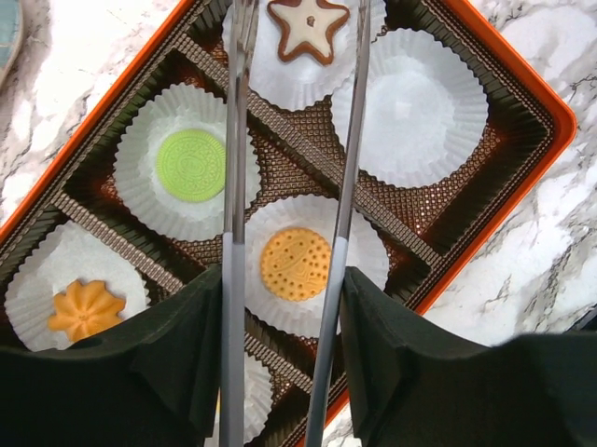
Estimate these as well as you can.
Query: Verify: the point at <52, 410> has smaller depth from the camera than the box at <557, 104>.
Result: Yep.
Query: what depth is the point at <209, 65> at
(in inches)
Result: Approximately 7 inches.
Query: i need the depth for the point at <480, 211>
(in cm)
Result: Approximately 21 centimeters.
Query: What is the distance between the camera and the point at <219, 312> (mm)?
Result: Approximately 122 millimeters.
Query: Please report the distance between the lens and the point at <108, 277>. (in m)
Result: Approximately 0.24 meters.
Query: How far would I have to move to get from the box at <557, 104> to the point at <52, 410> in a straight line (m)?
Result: Approximately 0.24 meters.
